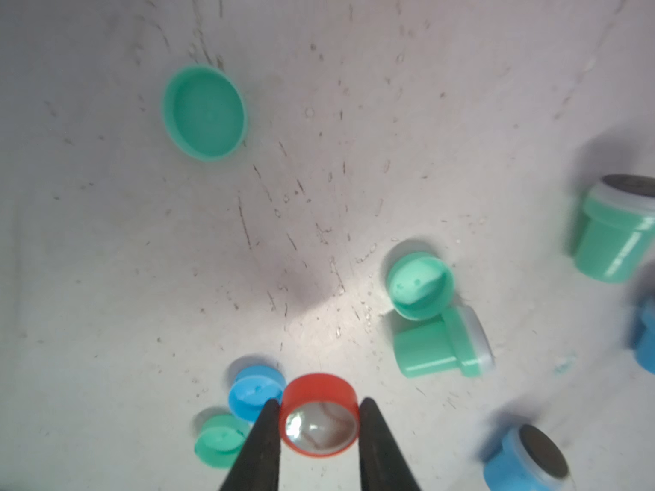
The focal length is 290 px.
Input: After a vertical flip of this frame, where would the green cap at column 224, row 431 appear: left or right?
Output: left
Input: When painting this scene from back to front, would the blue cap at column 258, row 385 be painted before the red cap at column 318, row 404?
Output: yes
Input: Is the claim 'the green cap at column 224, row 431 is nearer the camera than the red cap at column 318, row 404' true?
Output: no
